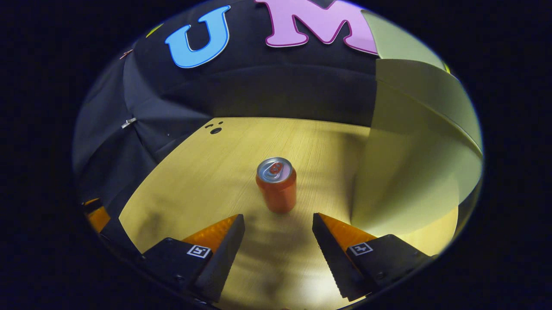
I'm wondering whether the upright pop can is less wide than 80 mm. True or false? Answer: True.
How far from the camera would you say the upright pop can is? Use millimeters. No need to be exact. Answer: Roughly 183 mm.
